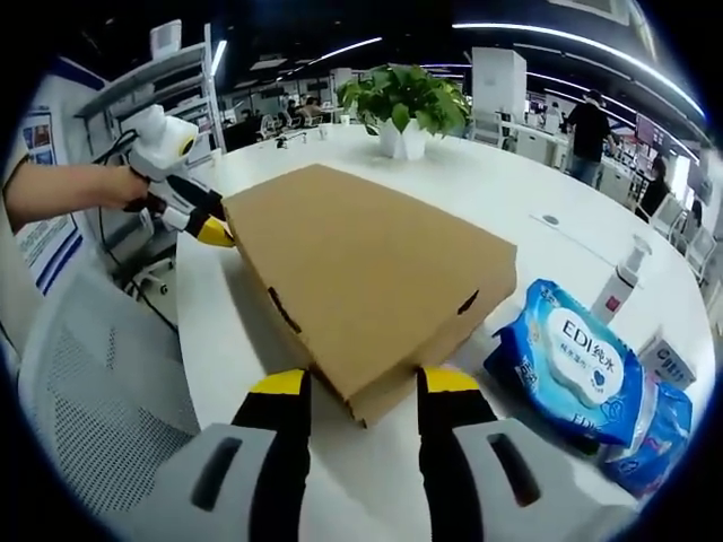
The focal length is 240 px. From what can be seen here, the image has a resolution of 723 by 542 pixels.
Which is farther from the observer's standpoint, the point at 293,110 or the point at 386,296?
the point at 293,110

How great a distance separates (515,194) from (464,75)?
589.6cm

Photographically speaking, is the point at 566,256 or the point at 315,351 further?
the point at 566,256

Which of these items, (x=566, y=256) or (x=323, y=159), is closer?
(x=566, y=256)

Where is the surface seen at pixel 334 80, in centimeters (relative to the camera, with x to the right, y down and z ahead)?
(-74.6, -503.0, 494.0)

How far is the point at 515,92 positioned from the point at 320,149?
522.5 centimetres

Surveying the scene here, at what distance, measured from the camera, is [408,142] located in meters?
0.60

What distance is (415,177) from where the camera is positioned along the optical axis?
512mm

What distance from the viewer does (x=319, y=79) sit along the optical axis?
4.94 metres

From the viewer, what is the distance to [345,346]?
10.1cm

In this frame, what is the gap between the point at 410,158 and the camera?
63.8cm

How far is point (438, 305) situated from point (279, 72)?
7220 mm

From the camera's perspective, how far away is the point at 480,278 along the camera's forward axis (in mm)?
123

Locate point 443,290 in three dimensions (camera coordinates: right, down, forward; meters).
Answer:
(0.042, 0.013, 0.120)

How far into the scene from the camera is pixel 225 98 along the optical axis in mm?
4333

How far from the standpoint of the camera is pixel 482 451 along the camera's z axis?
0.145 ft

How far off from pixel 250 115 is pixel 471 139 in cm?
536.5

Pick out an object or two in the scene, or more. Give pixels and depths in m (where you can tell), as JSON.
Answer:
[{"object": "small bottle", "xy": [621, 280]}, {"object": "potted plant", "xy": [401, 107], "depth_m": 0.467}]
